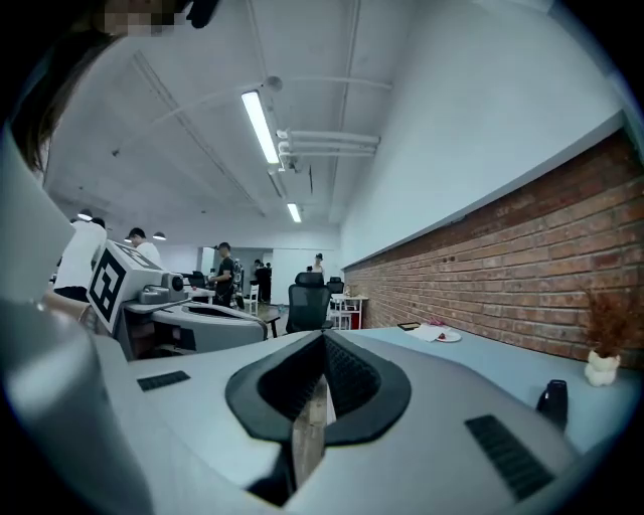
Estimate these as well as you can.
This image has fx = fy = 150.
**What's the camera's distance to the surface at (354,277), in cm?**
Approx. 364.6 cm

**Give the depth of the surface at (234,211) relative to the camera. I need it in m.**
Approx. 4.993 m

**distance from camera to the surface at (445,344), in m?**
Approx. 0.541 m

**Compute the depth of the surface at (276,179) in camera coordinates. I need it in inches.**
Approx. 100.4 in

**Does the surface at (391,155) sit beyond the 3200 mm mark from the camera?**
No

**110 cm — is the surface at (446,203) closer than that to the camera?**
Yes

